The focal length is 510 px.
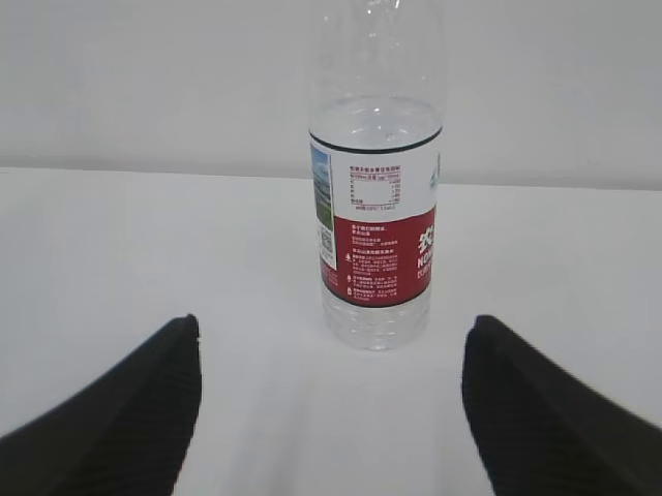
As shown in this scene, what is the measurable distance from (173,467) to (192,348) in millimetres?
23

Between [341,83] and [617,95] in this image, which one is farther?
[617,95]

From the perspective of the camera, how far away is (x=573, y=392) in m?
0.082

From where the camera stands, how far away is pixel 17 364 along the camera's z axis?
11.41 inches

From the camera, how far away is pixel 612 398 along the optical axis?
0.248 m

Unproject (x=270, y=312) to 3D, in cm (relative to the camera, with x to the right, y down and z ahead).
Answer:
(-3.8, 5.1, 31.1)

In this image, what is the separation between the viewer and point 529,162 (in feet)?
1.397

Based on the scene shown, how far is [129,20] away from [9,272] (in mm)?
216

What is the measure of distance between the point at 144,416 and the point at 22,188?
46.1 cm

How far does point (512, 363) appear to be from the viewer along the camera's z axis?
3.60 inches

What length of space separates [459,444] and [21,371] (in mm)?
237

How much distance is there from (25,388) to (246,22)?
29.3cm

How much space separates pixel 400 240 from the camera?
0.781 feet

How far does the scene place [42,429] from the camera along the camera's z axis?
72mm

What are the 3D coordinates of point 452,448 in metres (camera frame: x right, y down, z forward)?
(0.054, 0.100, 0.231)

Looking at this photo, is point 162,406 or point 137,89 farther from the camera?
point 137,89

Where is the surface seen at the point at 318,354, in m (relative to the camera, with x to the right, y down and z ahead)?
(-0.008, 0.070, 0.282)

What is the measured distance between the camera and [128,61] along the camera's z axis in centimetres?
43.5

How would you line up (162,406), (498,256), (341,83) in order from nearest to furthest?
(162,406) < (341,83) < (498,256)

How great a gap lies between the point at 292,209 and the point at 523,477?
333mm

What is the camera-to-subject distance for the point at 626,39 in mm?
360

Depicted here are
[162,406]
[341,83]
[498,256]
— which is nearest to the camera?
[162,406]

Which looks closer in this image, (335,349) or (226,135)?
(335,349)
